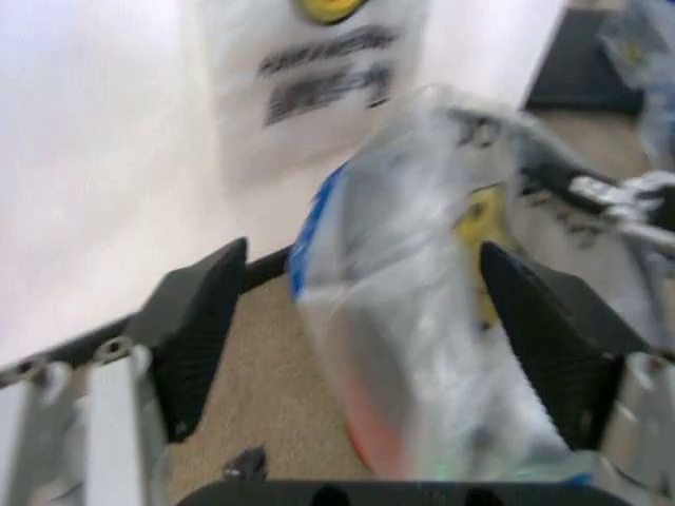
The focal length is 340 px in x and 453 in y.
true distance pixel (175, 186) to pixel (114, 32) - 15.7 centimeters
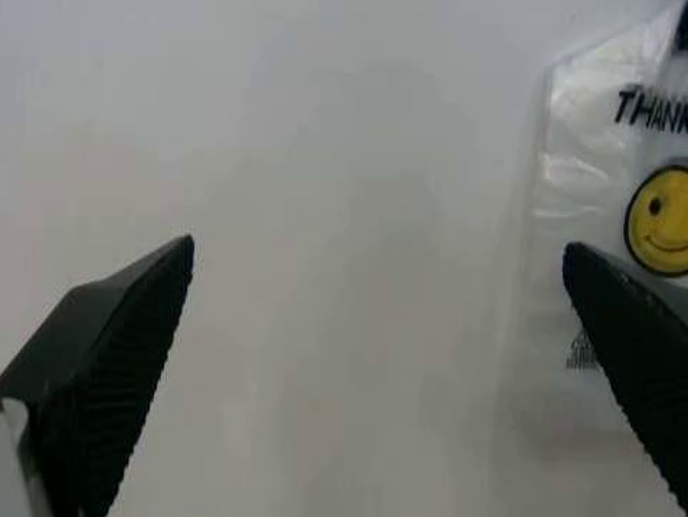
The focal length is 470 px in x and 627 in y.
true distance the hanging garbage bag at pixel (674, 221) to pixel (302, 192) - 39.2 centimeters
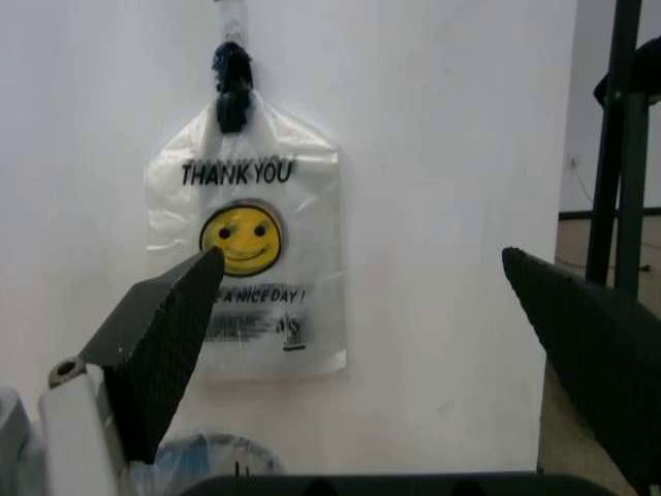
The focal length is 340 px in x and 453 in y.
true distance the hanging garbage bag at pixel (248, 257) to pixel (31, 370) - 45.9 centimeters
